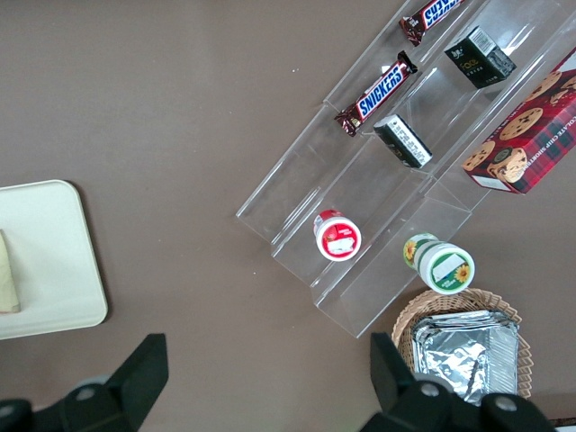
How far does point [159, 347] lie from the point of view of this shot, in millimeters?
132mm
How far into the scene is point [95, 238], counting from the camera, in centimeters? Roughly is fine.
60cm
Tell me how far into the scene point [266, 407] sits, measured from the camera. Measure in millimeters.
662mm
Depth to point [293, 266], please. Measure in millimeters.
603mm
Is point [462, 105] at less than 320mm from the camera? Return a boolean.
false
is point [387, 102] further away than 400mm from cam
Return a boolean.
true
